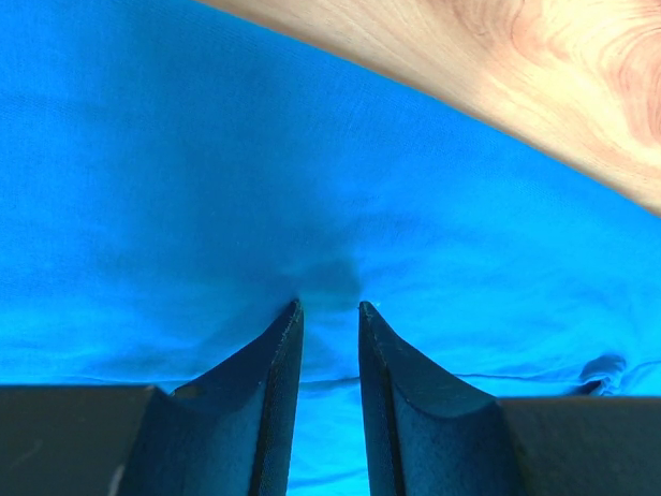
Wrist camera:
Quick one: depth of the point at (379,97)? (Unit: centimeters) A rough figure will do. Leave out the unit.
11
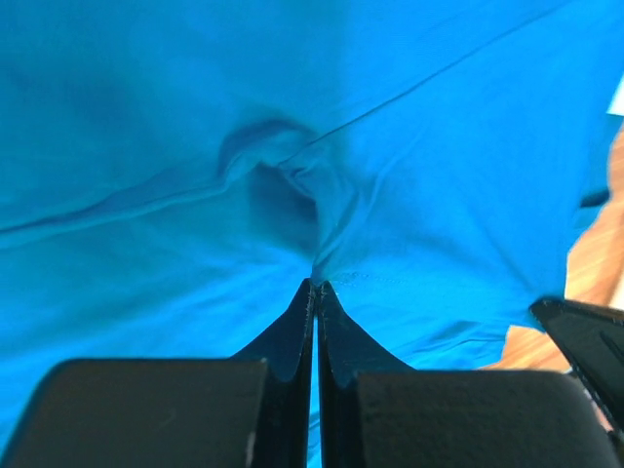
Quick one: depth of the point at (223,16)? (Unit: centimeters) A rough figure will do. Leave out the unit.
11
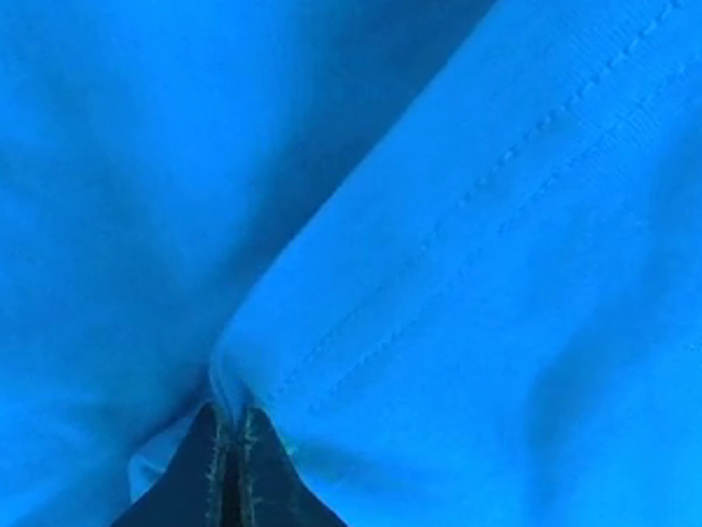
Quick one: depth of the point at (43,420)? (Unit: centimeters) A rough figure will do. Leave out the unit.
15
